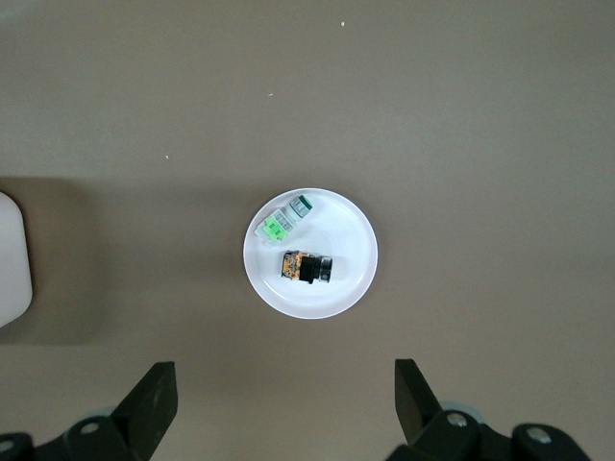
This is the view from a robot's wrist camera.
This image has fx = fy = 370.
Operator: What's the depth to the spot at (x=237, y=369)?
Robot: around 56.3cm
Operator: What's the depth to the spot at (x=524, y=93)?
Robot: around 47.8cm
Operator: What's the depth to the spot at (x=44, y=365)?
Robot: around 58.0cm
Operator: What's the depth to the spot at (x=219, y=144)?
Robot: around 51.0cm
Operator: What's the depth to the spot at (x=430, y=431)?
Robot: around 10.0cm
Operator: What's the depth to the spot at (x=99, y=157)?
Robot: around 52.1cm
